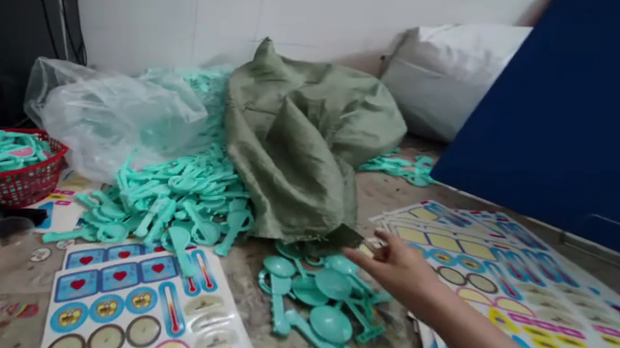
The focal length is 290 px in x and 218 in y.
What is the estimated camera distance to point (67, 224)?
16.05 inches

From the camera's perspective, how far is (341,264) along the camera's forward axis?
51.3 centimetres

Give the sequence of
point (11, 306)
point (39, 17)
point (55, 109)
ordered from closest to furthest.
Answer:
point (11, 306) < point (55, 109) < point (39, 17)

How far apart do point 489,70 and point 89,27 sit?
4.373 feet

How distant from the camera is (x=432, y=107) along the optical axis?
3.289ft

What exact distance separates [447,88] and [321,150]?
0.632 meters

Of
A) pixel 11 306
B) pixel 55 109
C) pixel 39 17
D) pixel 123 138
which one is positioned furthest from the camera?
pixel 39 17

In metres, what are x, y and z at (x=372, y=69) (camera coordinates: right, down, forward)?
(0.226, -0.505, 1.080)

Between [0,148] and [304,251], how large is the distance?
520 mm

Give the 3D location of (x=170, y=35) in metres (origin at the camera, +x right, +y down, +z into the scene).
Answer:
(-0.517, -0.711, 0.923)

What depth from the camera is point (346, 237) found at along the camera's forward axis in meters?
0.510

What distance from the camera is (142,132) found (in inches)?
21.66

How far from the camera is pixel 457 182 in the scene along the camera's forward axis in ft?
2.812

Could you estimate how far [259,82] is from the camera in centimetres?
85.2

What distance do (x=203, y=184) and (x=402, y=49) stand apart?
0.920 m

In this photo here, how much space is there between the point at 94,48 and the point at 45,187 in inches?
34.08

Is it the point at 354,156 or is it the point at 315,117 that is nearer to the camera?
the point at 315,117

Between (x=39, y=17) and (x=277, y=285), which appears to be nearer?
(x=277, y=285)

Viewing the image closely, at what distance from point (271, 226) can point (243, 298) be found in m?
0.119

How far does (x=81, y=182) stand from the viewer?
46.9cm

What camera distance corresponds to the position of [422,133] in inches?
43.05

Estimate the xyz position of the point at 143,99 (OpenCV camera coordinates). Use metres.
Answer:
(-0.316, -0.186, 0.481)

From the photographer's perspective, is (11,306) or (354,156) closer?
(11,306)
